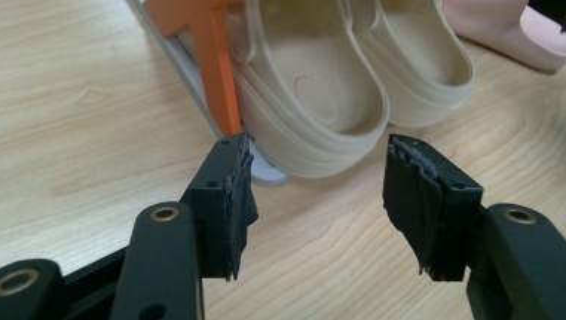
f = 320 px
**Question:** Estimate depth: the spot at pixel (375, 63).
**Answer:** Its depth is about 9.6 in.

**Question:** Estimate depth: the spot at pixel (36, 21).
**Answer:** Its depth is about 9.1 in.

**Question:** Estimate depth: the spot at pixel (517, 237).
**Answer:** Its depth is about 2.4 in.

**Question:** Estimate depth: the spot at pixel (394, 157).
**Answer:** Its depth is about 3.9 in.

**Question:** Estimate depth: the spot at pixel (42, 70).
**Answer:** Its depth is about 8.6 in.

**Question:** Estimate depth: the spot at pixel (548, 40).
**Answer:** Its depth is about 15.7 in.

